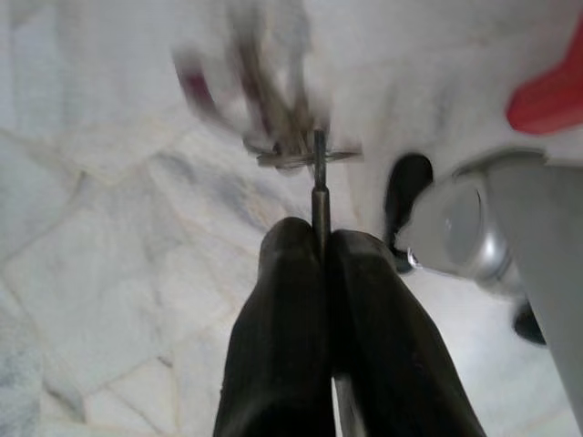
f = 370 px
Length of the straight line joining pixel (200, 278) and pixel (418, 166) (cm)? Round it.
Around 42 cm, point to point.
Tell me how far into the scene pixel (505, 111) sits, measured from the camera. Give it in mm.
Depth: 566 mm.
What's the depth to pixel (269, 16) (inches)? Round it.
About 23 in from the camera.
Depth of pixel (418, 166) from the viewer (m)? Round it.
Estimated at 0.58 m.
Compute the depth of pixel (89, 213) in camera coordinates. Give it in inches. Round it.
About 27 in from the camera.
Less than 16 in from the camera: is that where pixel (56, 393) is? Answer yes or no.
no
